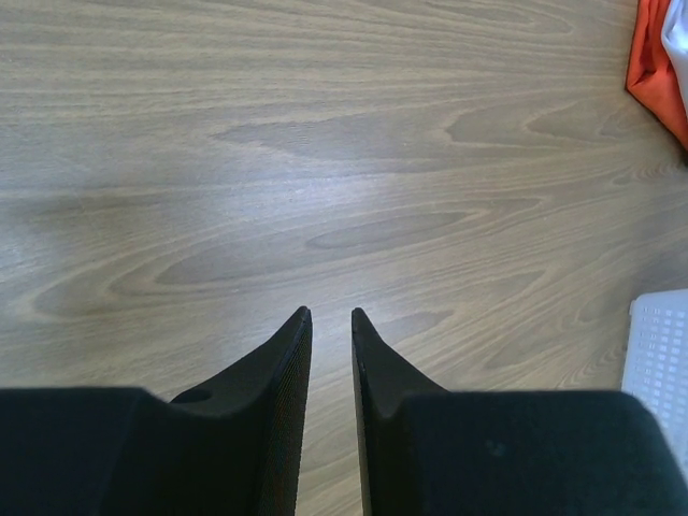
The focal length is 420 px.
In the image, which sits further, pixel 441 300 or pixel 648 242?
pixel 648 242

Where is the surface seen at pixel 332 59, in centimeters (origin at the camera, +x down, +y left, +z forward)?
(-13.8, 1.0, 28.3)

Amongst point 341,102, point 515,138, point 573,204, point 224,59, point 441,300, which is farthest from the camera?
point 573,204

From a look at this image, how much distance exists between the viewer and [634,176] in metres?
0.518

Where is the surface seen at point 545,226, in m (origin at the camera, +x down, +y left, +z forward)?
(-0.037, -0.202, 0.425)

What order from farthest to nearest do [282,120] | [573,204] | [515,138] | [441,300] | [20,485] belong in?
[573,204], [515,138], [441,300], [282,120], [20,485]

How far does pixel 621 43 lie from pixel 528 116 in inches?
7.89

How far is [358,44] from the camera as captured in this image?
0.963 feet

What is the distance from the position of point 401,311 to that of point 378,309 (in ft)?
0.073

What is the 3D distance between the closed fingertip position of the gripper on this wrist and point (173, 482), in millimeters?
109

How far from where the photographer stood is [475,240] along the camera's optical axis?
0.371 m

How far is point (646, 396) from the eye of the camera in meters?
0.492

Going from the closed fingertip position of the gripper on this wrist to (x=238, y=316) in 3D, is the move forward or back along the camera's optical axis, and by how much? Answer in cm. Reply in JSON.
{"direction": "forward", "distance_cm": 11.2}

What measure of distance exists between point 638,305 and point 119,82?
59.0cm

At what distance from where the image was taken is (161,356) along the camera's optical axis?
239mm

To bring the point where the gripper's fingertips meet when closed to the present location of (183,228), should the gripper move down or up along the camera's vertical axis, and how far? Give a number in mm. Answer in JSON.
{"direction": "up", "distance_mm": 39}

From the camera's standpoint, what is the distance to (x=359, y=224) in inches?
11.99

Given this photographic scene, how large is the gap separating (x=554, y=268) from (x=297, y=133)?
12.28 inches

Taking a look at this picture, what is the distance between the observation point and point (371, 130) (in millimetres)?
304

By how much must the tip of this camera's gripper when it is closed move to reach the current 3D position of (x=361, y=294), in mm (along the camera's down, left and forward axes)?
(4, -17, 160)

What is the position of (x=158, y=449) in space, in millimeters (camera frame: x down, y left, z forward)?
(17, 17, 38)

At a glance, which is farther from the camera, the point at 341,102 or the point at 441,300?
the point at 441,300

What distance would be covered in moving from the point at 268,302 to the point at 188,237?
6.4cm

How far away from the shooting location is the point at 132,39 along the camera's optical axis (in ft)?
0.721

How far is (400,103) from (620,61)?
13.45 inches

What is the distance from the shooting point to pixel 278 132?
0.267 metres
